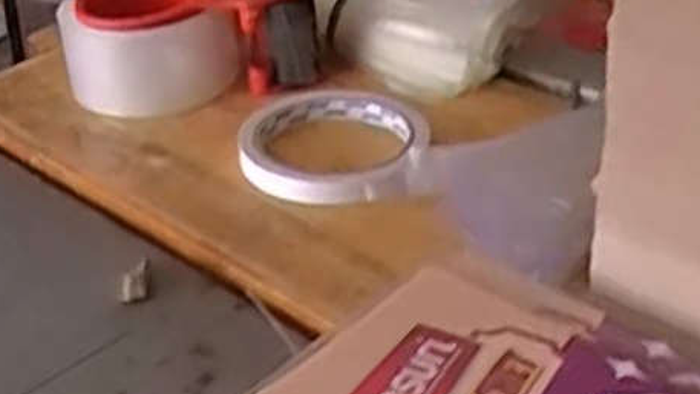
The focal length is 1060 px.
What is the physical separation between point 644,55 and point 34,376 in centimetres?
26.3

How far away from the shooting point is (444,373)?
1.134 ft

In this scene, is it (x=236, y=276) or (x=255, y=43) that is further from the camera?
(x=255, y=43)

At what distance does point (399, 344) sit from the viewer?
357 millimetres

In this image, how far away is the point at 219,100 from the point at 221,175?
0.08 m

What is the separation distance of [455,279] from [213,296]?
130 mm

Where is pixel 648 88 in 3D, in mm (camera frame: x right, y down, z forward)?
(92, -34, 340)

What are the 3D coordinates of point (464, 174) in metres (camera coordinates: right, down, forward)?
(0.049, -0.010, 0.468)

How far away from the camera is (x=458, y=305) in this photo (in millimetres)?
372

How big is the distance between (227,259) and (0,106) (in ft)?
0.69

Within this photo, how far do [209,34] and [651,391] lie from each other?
1.119 ft

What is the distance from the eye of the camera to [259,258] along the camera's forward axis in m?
0.48

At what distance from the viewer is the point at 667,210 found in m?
0.36

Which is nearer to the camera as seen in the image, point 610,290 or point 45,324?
point 610,290

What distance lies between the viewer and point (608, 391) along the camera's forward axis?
0.34 m

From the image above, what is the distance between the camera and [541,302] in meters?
0.37

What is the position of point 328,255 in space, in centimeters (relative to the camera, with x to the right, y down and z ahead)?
(-1.0, 2.6, 47.6)

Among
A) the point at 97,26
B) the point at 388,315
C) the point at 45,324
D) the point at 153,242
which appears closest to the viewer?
the point at 388,315

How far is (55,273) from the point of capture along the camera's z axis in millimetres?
473

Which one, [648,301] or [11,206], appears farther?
[11,206]

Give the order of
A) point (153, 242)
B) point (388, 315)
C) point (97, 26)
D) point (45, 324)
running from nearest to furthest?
point (388, 315), point (45, 324), point (153, 242), point (97, 26)

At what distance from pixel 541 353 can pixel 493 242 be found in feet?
0.33

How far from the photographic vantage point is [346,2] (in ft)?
2.05
